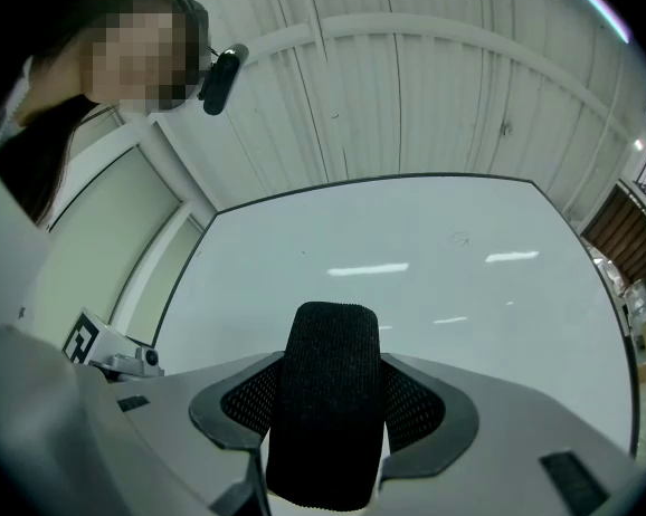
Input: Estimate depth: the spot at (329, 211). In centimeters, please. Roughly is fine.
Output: Approx. 42 centimeters
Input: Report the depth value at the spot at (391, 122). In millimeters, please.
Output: Approx. 1170 millimeters
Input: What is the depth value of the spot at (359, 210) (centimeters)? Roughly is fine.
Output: Approx. 39 centimeters
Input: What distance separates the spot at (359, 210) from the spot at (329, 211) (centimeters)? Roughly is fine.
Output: Approx. 8 centimeters
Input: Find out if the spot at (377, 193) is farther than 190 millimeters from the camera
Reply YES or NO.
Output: YES
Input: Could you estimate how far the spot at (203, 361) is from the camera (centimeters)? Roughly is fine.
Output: Approx. 26 centimeters
